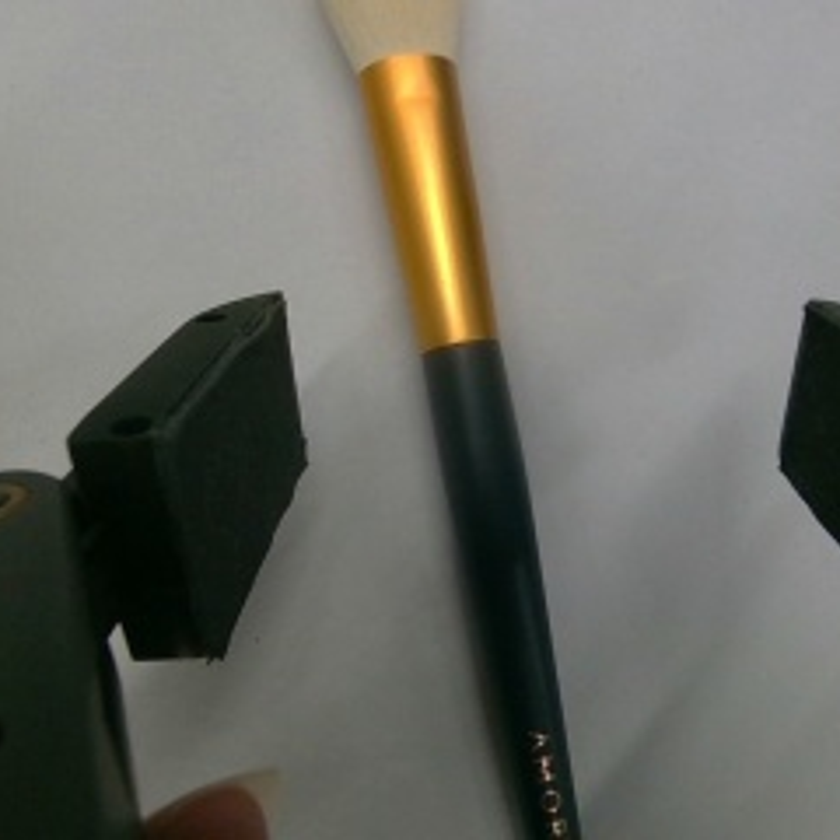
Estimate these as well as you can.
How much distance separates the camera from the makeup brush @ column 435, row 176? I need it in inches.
4.6 in

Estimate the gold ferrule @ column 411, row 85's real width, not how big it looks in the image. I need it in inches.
0.5 in

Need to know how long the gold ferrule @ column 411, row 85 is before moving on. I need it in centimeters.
4.6 cm

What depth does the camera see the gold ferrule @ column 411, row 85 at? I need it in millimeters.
118 mm

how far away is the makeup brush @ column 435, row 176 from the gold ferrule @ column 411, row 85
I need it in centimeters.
1.5 cm

